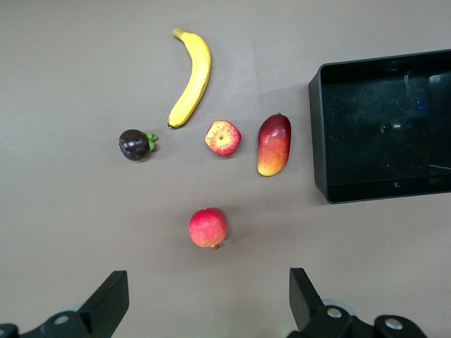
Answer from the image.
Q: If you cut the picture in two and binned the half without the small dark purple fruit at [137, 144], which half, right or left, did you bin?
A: Right
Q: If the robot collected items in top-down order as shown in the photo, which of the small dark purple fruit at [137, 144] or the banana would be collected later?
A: The small dark purple fruit
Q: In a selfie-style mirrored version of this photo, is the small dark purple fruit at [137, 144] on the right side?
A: Yes
